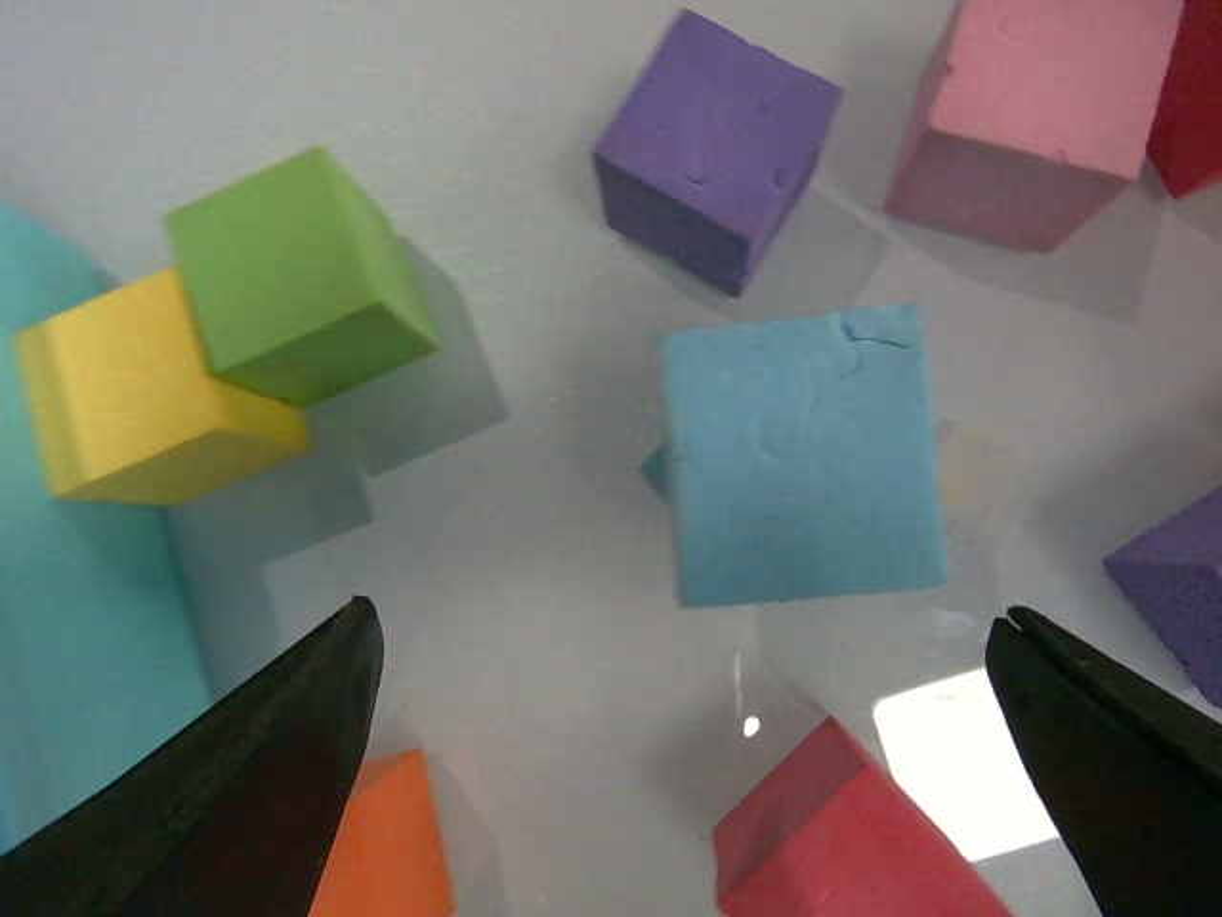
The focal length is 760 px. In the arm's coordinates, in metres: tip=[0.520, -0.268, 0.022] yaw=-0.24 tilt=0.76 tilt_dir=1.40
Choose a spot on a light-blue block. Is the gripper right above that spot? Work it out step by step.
Light-blue block: pixel (804, 459)
Spot straight below the gripper: (657, 644)
Gap right in the picture ≈ 0.031 m
Gap up in the picture ≈ 0.038 m
Picture right, in the arm's axes = (cos(yaw), sin(yaw)) = (cos(-0.24), sin(-0.24)) = (0.971, -0.238)
Picture up, in the arm's axes = (-sin(yaw), cos(yaw)) = (0.238, 0.971)
Move = gap right * picture right + gap up * picture up = 0.031 * (0.971, -0.238) + 0.038 * (0.238, 0.971) = (0.039, 0.030) m
New position = tip + move = (0.520, -0.268) + (0.039, 0.030) = (0.559, -0.238) m
Length of the move = sqrt(0.039^2 + 0.030^2) = 0.049 m
Lined up (within 0.02 m)? 0.049 >= 0.02, so no
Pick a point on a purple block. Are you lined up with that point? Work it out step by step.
Purple block: pixel (707, 157)
Spot straight below the gripper: (657, 644)
Gap right in the picture ≈ 0.015 m
Gap up in the picture ≈ 0.149 m
Picture right, in the arm's axes = (cos(yaw), sin(yaw)) = (cos(-0.24), sin(-0.24)) = (0.971, -0.238)
Picture up, in the arm's axes = (-sin(yaw), cos(yaw)) = (0.238, 0.971)
Move = gap right * picture right + gap up * picture up = 0.015 * (0.971, -0.238) + 0.149 * (0.238, 0.971) = (0.050, 0.141) m
New position = tip + move = (0.520, -0.268) + (0.050, 0.141) = (0.570, -0.127) m
Length of the move = sqrt(0.050^2 + 0.141^2) = 0.150 m
Lined up (within 0.02 m)? 0.150 >= 0.02, so no
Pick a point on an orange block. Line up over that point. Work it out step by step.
Orange block: pixel (384, 870)
Spot straight below the gripper: (657, 644)
Gap right in the picture ≈ -0.082 m
Gap up in the picture ≈ -0.068 m
Picture right, in the arm's axes = (cos(yaw), sin(yaw)) = (cos(-0.24), sin(-0.24)) = (0.971, -0.238)
Picture up, in the arm's axes = (-sin(yaw), cos(yaw)) = (0.238, 0.971)
Move = gap right * picture right + gap up * picture up = -0.082 * (0.971, -0.238) + (-0.068) * (0.238, 0.971) = (-0.096, -0.047) m
New position = tip + move = (0.520, -0.268) + (-0.096, -0.047) = (0.424, -0.315) m
Length of the move = sqrt((-0.096)^2 + (-0.047)^2) = 0.107 m
Lined up before moving (within 0.02 m)? 0.107 >= 0.02, so no
